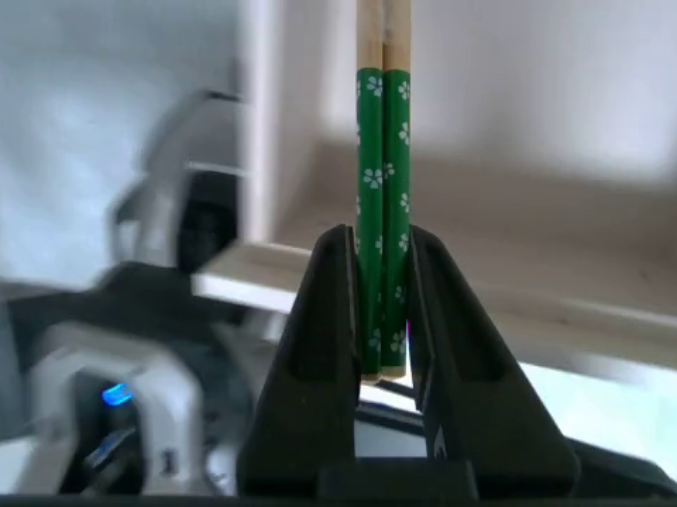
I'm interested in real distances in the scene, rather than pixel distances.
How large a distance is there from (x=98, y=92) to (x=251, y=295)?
0.779m

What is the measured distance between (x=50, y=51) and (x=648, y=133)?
99.2cm

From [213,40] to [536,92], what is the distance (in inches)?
23.86

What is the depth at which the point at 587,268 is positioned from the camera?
0.373 meters

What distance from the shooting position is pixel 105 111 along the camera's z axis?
2.935 feet

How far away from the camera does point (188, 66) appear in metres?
0.818

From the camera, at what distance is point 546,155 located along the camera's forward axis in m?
0.392

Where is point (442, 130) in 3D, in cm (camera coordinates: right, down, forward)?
(9.1, -10.8, 40.3)

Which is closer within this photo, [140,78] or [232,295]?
[232,295]

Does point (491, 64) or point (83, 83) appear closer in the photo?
point (491, 64)

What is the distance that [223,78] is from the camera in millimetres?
810

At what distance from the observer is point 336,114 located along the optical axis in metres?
0.400

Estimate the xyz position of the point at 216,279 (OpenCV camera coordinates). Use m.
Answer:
(-0.083, 0.018, 0.313)

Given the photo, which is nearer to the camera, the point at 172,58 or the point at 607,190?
the point at 607,190

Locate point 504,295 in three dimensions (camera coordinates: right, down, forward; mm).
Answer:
(115, 29, 319)

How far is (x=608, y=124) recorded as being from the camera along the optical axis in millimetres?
369

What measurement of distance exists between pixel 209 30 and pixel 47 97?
39.3cm

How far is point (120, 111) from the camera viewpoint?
0.885 metres

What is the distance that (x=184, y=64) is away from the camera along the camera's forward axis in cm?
81.8

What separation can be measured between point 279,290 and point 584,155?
0.918 feet

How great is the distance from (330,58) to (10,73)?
86.6 centimetres
